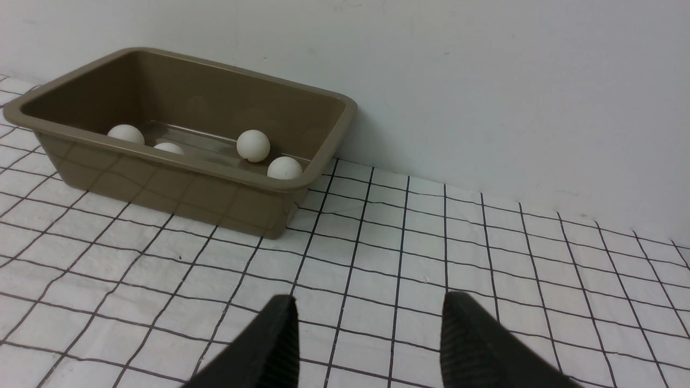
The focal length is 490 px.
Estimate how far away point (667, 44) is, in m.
0.498
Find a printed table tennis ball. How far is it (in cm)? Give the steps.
Position in the image: (252, 140)
Endpoints: (241, 134), (265, 157)
Span in the image = sqrt((265 - 241)^2 + (157 - 134)^2) = 33 px
Real span ≈ 4.0 cm
Depth = focal length * real span / span in the image = 490 * 4.0 / 33 = 59.4 cm
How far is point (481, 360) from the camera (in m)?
0.087
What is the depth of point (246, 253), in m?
0.484
